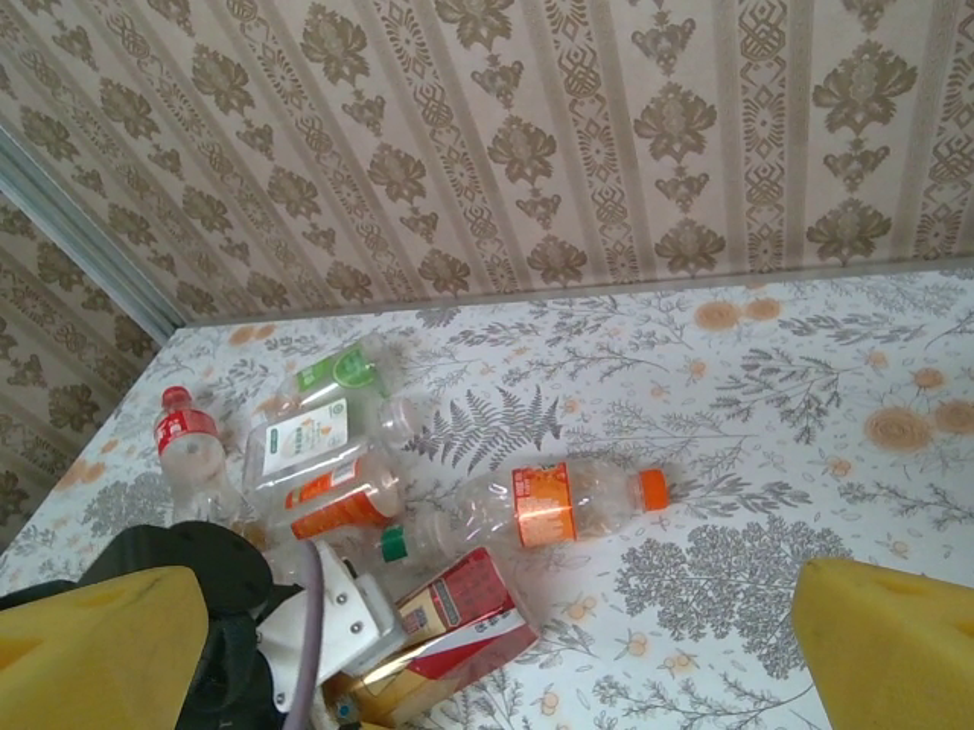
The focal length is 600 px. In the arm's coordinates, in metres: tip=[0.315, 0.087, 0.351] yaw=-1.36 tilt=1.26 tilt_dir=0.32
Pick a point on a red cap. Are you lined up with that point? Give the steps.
Red cap: at (650, 479)
Spot straight below the gripper: below the picture
Gap right in the picture ≈ 0.022 m
Gap up in the picture ≈ 0.212 m
Picture right, in the arm's axes = (cos(yaw), sin(yaw)) = (cos(-1.36), sin(-1.36)) = (0.209, -0.978)
Picture up, in the arm's axes = (-sin(yaw), cos(yaw)) = (0.978, 0.209)
Move = gap right * picture right + gap up * picture up = 0.022 * (0.209, -0.978) + 0.212 * (0.978, 0.209) = (0.212, 0.023) m
Target = tip + move = (0.315, 0.087) + (0.212, 0.023) = (0.527, 0.110) m
Length of the move = sqrt(0.212^2 + 0.023^2) = 0.213 m
Lined up (within 0.02 m)? 0.213 >= 0.02, so no
